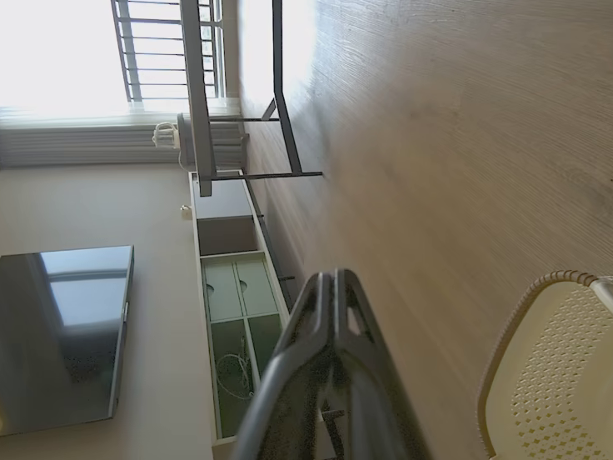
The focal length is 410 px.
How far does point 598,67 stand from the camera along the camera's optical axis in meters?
0.46

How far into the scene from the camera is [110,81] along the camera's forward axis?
11.080 feet

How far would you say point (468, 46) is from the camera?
68.2cm

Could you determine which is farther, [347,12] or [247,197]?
[247,197]

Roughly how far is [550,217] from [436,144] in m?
0.31

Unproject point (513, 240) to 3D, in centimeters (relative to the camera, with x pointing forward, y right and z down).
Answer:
(62.7, 32.4, 1.7)

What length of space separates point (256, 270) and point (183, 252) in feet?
2.69

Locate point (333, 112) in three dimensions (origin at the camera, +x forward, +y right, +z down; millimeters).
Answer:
(1385, 94, -398)

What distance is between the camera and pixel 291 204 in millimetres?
2081

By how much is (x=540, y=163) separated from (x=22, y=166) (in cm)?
385.8

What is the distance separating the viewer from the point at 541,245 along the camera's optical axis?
0.57 metres

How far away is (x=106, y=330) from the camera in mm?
1952

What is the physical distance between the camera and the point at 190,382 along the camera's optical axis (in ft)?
6.16

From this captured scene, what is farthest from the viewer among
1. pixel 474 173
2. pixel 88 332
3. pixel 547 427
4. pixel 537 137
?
pixel 88 332

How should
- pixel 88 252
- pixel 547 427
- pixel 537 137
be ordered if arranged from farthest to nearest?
1. pixel 88 252
2. pixel 537 137
3. pixel 547 427

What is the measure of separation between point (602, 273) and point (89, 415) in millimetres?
1750

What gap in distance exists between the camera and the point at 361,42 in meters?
1.11

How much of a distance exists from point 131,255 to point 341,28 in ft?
5.88

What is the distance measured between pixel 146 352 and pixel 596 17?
206.0 centimetres

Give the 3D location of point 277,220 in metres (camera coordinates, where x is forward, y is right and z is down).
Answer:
(2.456, -0.165, -0.057)

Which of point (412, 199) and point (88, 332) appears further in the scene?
point (88, 332)

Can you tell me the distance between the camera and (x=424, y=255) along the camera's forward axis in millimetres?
901
